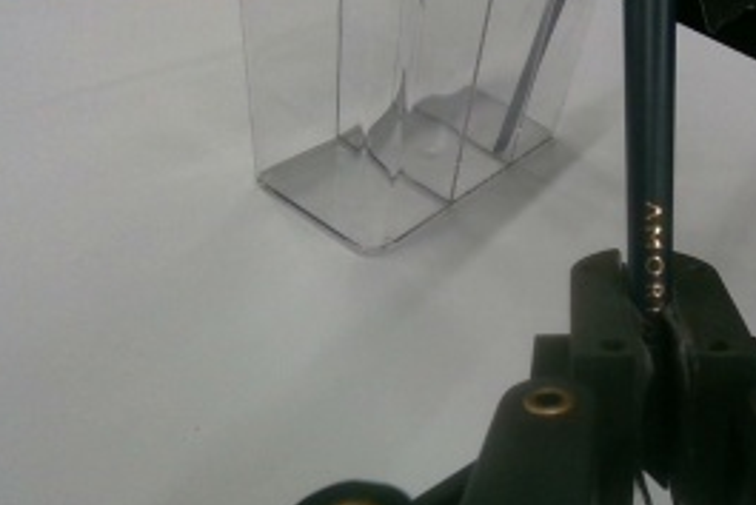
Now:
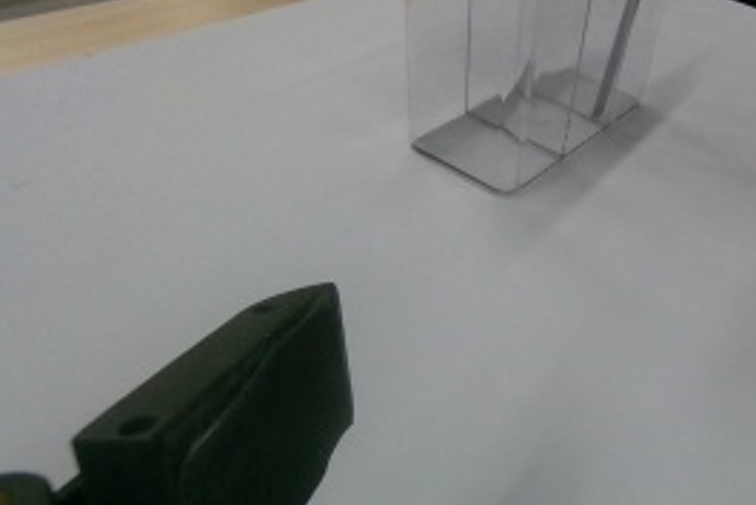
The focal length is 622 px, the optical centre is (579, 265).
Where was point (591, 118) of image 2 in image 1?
[493, 152]
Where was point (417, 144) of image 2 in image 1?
[265, 177]
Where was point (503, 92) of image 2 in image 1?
[366, 122]
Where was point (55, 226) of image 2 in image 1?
out of view
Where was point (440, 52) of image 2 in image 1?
[290, 68]
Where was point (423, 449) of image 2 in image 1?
out of view
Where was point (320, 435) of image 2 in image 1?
on the gripper
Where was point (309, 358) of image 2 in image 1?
on the gripper
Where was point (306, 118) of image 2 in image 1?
[120, 128]
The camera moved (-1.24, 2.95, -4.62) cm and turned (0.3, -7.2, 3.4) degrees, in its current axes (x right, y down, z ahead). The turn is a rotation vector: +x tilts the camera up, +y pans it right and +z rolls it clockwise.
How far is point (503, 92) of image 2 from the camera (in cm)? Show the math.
Match in image 1: (366, 122)
Lens distortion: small
Corrected for the turn = (366, 122) rotated by (-0.3, 7.2, -3.4) degrees = (443, 140)
Shift in x = 443 - 503 = -60 px
Pixels from centre = 443 - 579 = -136 px
Depth = (focal length * move right - pixels from centre * move ahead) / shift = (622 * (-1.24) - (-136) * (-4.62)) / (-60) = (-771.28 - 628.32) / (-60) = -1399.6 / (-60) = 23.3 cm
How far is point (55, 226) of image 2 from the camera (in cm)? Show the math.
Match in image 1: out of view, so can't triangulate
Estimated depth ~ 21.4 cm
